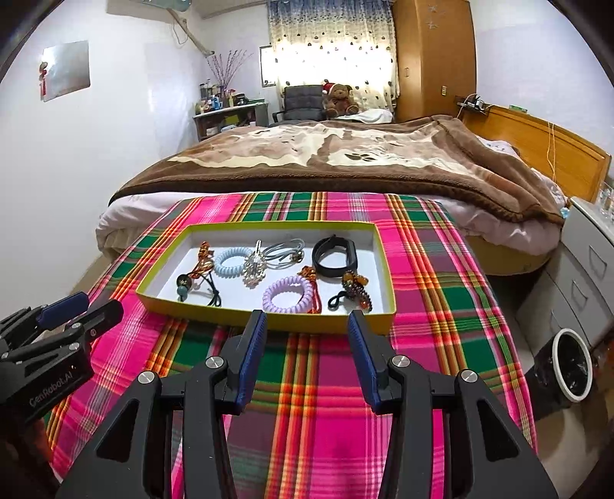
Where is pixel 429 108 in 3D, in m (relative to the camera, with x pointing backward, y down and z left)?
(-1.452, -1.224, -1.011)

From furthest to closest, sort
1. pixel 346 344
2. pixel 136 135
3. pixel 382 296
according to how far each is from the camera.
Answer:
pixel 136 135 → pixel 382 296 → pixel 346 344

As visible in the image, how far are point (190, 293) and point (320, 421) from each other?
20.4cm

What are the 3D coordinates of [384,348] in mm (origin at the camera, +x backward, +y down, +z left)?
(-85, 36, -31)

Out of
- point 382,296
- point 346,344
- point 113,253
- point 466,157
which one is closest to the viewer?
point 346,344

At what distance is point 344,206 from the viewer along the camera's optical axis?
406mm

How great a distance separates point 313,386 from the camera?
6.86 inches

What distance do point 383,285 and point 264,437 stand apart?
0.611 ft

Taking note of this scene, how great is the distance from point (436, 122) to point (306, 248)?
5.614ft

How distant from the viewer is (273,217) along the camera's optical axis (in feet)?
1.296

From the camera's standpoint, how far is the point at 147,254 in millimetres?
333

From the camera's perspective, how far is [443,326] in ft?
0.674

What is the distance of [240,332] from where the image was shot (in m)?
0.221

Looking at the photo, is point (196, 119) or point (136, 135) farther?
point (196, 119)

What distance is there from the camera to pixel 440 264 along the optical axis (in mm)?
275

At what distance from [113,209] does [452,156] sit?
152.8 cm

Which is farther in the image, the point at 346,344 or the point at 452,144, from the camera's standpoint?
the point at 452,144

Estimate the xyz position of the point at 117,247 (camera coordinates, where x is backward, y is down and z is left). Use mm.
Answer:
(-651, -36, 677)

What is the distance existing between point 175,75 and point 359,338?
8.532ft

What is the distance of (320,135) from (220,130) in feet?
4.912

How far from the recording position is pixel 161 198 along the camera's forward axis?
1.987 ft

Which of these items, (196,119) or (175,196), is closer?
(175,196)

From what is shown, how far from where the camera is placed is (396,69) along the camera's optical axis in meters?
1.775
